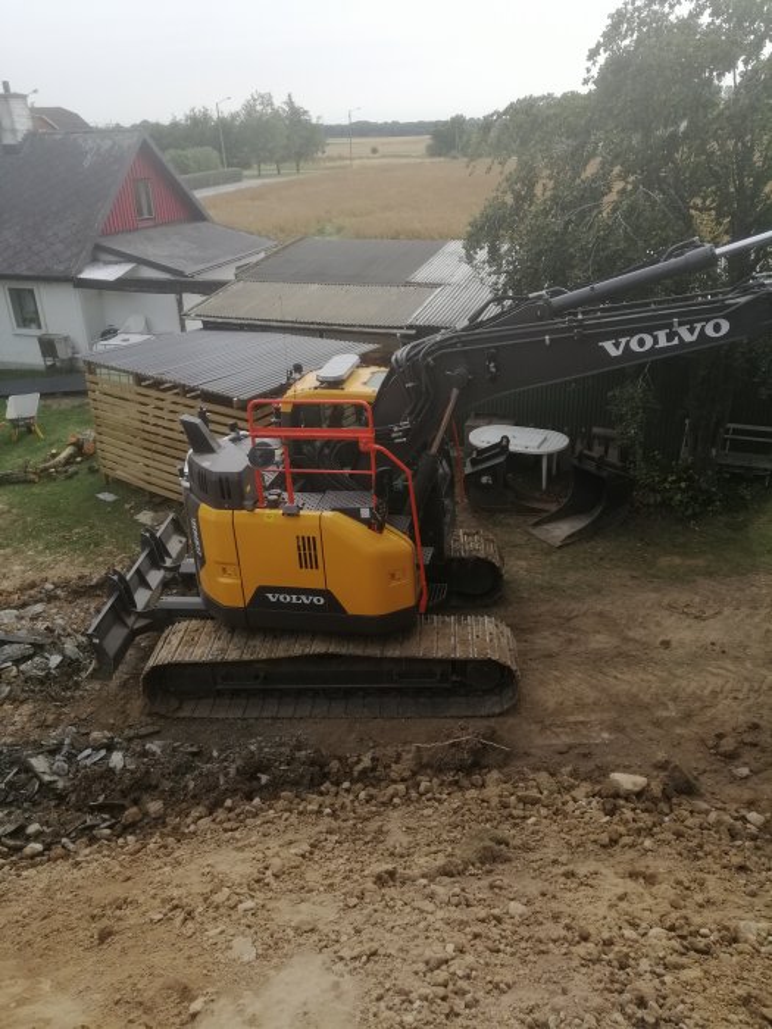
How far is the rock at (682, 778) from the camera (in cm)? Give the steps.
Opposite edges: (664, 783), (698, 783)
Physical size ≈ 28.7 cm
Size in pixels = 698 − 664 = 34 px
Focal length ≈ 830 px
Depth = focal length × physical size ÷ size in pixels = 830 × 28.7 ÷ 34 = 700.6 cm
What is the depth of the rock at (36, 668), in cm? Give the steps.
Opposite edges: (18, 667), (49, 667)
Physical size ≈ 33.3 cm
Size in pixels = 49 − 18 = 31 px
Depth = focal length × physical size ÷ size in pixels = 830 × 33.3 ÷ 31 = 891.6 cm
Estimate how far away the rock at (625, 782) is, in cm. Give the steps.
Opposite edges: (608, 781), (647, 787)
Physical size ≈ 32.9 cm
Size in pixels = √((647 − 608)² + (787 − 781)²) = 39 px
Depth = focal length × physical size ÷ size in pixels = 830 × 32.9 ÷ 39 = 700.2 cm
